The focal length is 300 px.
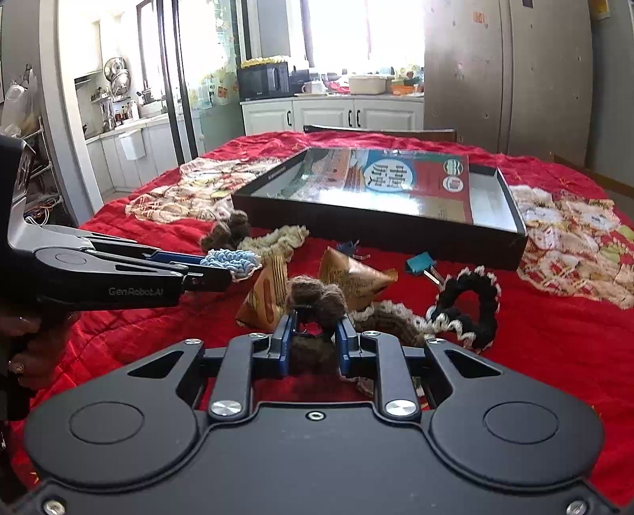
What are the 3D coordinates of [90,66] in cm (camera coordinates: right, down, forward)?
(-284.4, -236.8, 230.0)

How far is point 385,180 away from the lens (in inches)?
15.96

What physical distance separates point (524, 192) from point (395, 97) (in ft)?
4.888

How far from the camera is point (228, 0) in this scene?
164.8cm

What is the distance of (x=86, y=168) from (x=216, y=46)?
1.429 meters

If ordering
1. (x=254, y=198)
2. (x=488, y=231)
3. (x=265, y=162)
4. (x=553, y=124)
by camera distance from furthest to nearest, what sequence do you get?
(x=553, y=124) → (x=265, y=162) → (x=254, y=198) → (x=488, y=231)

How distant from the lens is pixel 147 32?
237.0 cm

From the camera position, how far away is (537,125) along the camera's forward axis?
3.335 feet

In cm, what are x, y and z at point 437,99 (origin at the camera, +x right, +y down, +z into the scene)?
(57.8, -75.0, 119.7)

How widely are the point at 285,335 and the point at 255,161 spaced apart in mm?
528

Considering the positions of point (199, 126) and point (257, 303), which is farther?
point (199, 126)

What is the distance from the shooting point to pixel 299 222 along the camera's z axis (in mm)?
310

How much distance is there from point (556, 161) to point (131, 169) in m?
3.504

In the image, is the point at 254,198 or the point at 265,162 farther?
the point at 265,162

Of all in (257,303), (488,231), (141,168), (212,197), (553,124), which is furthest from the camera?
(141,168)

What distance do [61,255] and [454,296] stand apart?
258mm

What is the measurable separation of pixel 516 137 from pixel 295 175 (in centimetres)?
126.6

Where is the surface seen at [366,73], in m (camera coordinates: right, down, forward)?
(0.355, -1.308, 1.804)

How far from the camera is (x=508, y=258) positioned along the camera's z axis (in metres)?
0.234

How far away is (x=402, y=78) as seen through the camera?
163.9 centimetres

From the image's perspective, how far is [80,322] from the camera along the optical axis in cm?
21.6

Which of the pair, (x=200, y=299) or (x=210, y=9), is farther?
(x=210, y=9)

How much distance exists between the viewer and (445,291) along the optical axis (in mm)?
213
